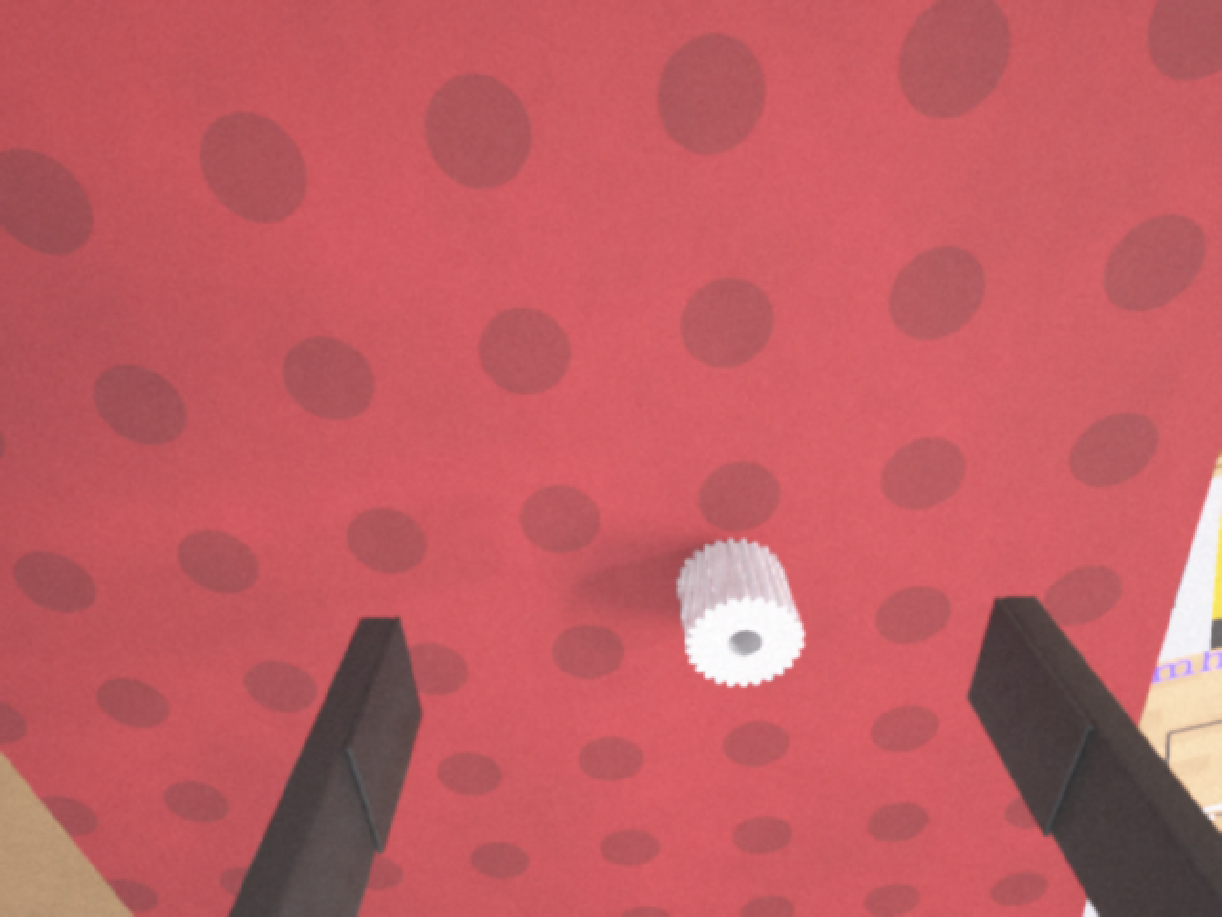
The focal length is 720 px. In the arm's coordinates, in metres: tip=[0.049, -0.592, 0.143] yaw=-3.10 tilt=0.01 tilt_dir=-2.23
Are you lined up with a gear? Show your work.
Gear: pixel (736, 602)
Going straight down, the gripper lands at: (663, 456)
Gap right in the picture ≈ 0.016 m
Gap up in the picture ≈ -0.027 m
Picture right, in the arm's axes = (cos(yaw), sin(yaw)) = (cos(-3.10), sin(-3.10)) = (-0.999, -0.042)
Picture up, in the arm's axes = (-sin(yaw), cos(yaw)) = (0.042, -0.999)
Move = gap right × picture right + gap up × picture up = 0.016 × (-0.999, -0.042) + (-0.027) × (0.042, -0.999) = (-0.017, 0.026) m
Goal = tip + move = (0.049, -0.592) + (-0.017, 0.026) = (0.032, -0.566) m
Distance to move = √((-0.017)² + 0.026²) = 0.031 m
Lined up (within 0.02 m)? 0.031 ≥ 0.02, so no
